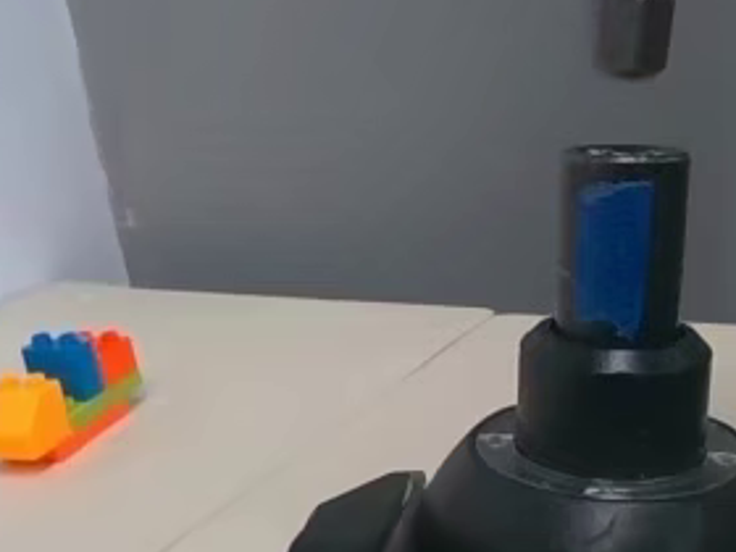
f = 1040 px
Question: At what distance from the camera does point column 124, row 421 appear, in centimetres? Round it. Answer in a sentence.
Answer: The camera is separated from point column 124, row 421 by 53 cm.

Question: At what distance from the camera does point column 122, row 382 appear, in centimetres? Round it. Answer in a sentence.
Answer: The camera is separated from point column 122, row 382 by 53 cm.

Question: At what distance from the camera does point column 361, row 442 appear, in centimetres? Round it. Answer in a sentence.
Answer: The camera is separated from point column 361, row 442 by 46 cm.

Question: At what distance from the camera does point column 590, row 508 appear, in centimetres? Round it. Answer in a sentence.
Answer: The camera is separated from point column 590, row 508 by 8 cm.

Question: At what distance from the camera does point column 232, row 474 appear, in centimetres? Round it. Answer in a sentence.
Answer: The camera is separated from point column 232, row 474 by 45 cm.

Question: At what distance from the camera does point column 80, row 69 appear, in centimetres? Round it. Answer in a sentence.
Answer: The camera is separated from point column 80, row 69 by 86 cm.

